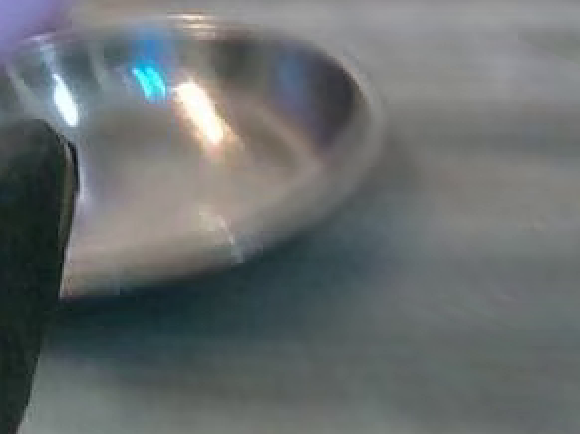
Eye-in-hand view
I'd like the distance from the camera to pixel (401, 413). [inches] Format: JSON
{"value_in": 7.7}
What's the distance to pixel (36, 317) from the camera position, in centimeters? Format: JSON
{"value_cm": 8.9}
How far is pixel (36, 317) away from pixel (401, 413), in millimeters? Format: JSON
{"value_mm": 123}
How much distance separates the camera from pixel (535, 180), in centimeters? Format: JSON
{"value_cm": 27.2}
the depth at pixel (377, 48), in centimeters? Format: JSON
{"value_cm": 36.9}
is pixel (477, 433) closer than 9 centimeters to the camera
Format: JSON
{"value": false}
